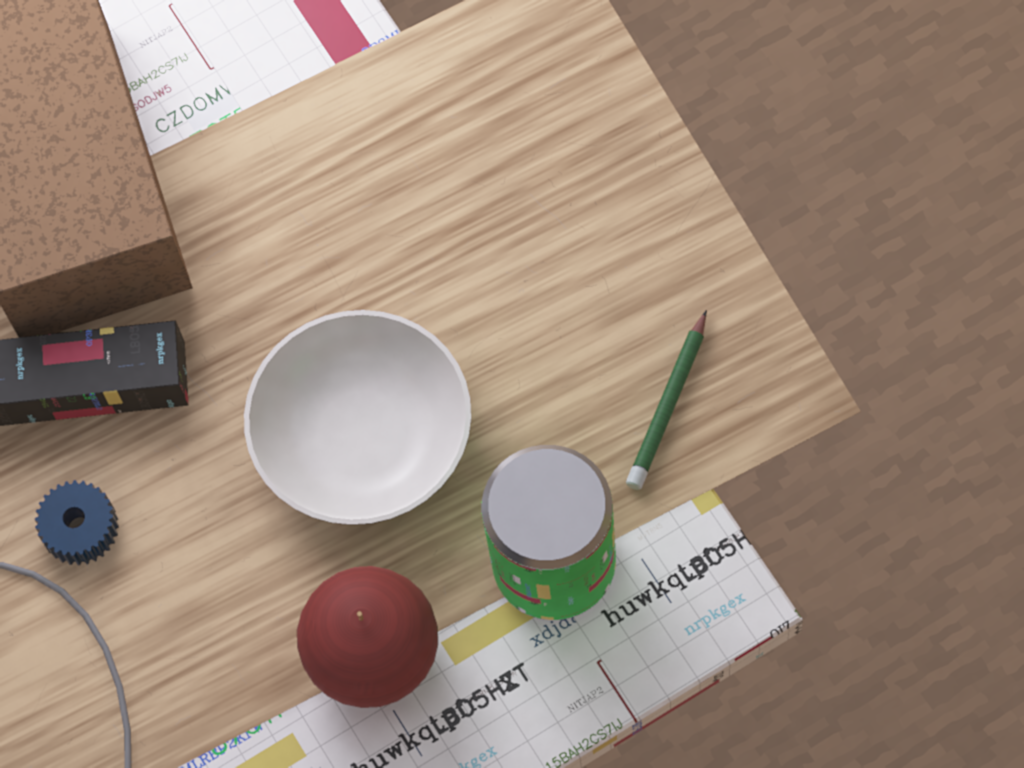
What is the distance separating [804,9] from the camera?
2707 mm

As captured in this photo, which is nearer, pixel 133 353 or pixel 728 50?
pixel 133 353

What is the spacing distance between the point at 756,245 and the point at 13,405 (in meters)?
0.465

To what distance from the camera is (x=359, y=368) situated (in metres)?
1.833

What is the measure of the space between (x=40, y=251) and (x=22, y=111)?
94 millimetres

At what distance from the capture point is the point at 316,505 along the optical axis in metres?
1.790

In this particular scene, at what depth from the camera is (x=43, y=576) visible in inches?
71.01

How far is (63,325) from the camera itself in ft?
6.076

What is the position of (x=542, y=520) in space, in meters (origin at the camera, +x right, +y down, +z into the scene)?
(0.017, 0.077, 1.684)

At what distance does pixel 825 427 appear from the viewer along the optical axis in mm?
1811

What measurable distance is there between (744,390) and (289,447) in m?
0.278

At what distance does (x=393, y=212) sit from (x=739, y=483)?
2.462 ft

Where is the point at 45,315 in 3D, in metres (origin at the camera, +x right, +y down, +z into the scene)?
(-0.285, -0.042, 1.831)

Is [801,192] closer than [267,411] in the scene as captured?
No

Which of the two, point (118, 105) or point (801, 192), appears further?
point (801, 192)

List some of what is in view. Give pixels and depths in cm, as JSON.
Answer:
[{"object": "can", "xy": [550, 531], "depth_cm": 168.1}, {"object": "bowl", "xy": [357, 417], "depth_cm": 182.5}]

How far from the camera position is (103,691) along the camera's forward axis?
5.828 feet

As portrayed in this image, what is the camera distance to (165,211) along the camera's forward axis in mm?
1817
